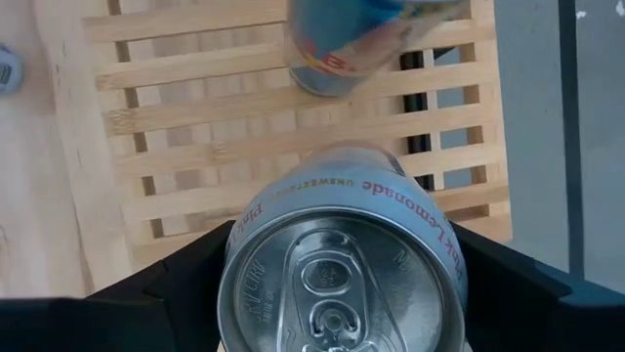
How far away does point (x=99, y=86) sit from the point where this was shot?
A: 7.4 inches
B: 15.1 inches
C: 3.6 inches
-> A
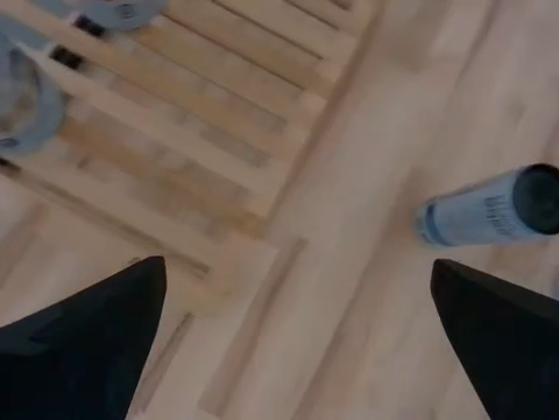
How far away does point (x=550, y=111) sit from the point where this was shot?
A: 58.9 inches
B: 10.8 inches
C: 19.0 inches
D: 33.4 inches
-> C
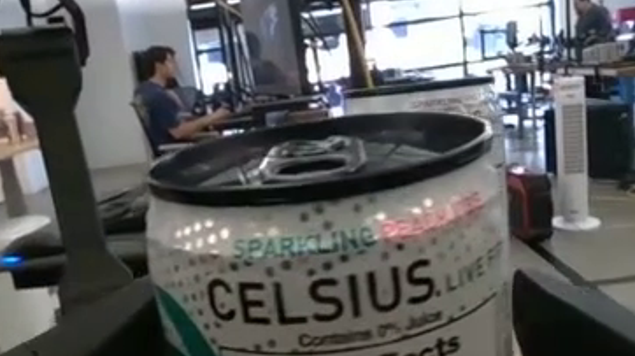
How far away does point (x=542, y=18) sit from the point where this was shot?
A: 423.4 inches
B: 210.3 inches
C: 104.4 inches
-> B
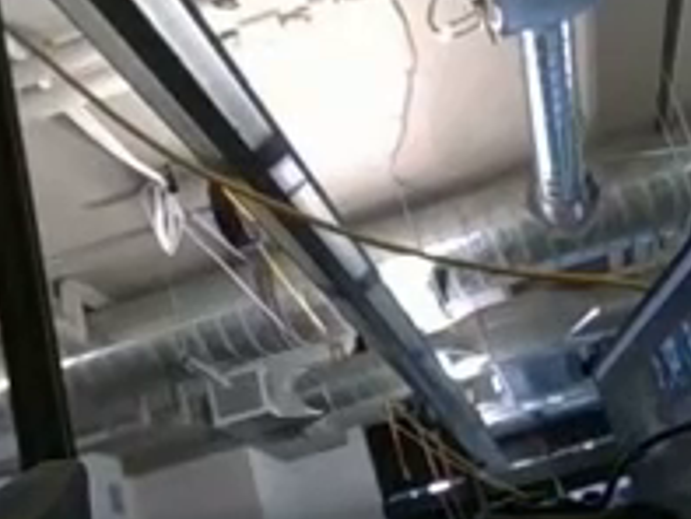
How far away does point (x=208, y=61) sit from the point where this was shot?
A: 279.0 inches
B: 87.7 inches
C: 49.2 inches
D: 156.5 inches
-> B
